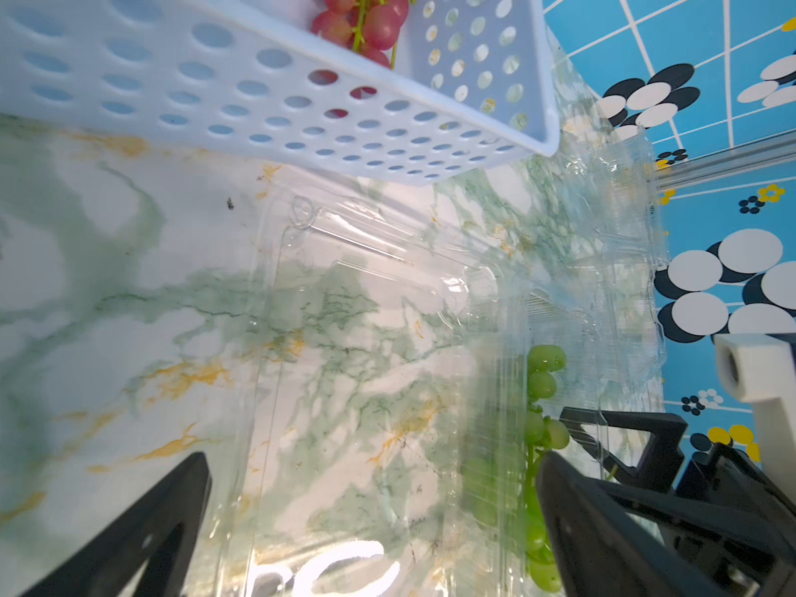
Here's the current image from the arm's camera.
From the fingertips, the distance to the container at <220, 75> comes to 11.0 cm.
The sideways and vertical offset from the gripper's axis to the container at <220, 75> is 4.0 cm to the left and 9.4 cm up.
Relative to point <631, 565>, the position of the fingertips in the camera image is higher.
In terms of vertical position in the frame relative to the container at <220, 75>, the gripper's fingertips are further down.
